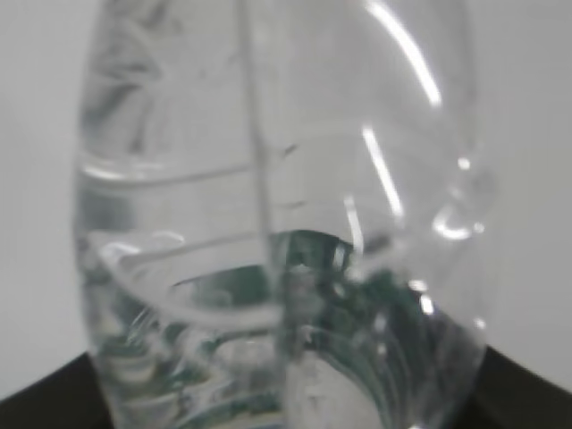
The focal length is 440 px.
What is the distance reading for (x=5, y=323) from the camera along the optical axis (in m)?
0.33

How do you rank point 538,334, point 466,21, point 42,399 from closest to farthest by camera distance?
point 42,399 < point 538,334 < point 466,21

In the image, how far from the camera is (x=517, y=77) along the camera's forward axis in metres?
0.33

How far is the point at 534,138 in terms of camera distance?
1.030ft

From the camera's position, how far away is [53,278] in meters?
0.40

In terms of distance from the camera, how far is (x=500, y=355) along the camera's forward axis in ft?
0.26

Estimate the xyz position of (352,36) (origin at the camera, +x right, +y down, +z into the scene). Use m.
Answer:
(0.053, -0.135, 0.365)

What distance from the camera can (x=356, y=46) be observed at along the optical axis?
36.3 cm

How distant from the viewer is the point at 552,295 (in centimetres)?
29.0

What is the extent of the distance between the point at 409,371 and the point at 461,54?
1.050 ft

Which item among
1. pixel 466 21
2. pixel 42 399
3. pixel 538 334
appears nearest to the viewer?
pixel 42 399

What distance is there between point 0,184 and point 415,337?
35.1cm

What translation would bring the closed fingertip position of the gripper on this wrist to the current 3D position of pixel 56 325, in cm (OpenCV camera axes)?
(-20.4, 8.7, 27.2)

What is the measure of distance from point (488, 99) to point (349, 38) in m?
0.12

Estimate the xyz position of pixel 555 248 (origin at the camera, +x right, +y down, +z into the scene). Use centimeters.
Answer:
(17.8, 3.3, 29.4)

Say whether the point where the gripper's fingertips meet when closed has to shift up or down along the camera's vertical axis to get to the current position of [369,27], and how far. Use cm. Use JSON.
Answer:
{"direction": "up", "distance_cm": 16.8}

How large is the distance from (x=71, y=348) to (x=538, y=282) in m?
0.40

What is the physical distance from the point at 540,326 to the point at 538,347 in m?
0.01

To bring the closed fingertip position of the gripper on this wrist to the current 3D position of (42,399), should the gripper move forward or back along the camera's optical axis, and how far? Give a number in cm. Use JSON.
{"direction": "back", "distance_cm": 5.6}

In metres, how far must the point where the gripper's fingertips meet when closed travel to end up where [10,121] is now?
0.34

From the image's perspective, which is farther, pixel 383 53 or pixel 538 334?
pixel 383 53

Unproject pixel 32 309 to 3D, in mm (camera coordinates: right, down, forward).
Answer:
(-209, 91, 362)

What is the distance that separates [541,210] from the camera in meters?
0.30

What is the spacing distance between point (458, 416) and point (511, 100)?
31.5cm

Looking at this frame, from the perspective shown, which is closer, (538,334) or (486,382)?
(486,382)

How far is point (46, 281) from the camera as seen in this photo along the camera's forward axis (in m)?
0.39

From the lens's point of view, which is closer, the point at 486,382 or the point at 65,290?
the point at 486,382
